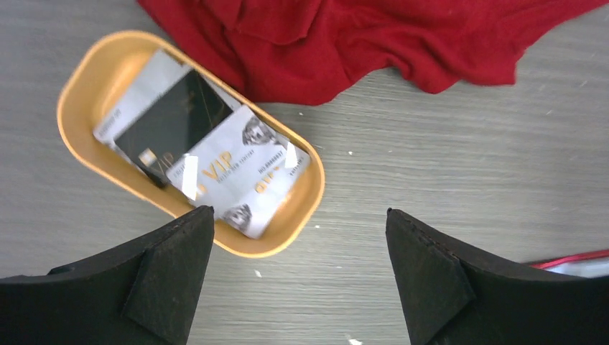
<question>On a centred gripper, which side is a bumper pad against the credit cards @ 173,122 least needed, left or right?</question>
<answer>Right</answer>
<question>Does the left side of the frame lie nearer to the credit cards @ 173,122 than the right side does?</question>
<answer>Yes</answer>
